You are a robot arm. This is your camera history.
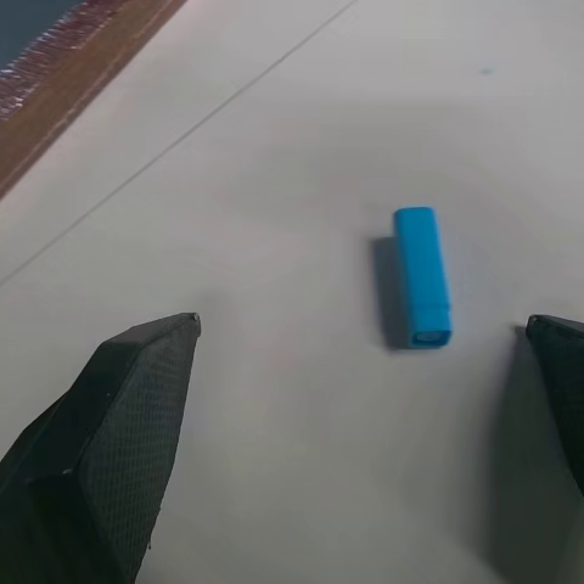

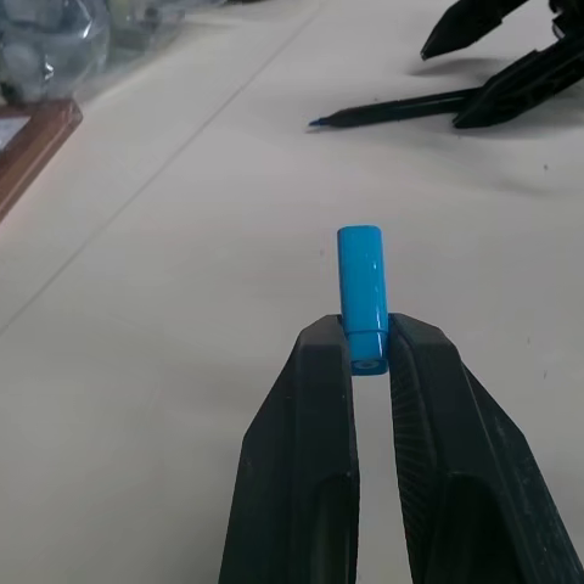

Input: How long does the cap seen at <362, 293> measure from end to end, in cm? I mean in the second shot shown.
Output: My estimate is 3 centimeters.
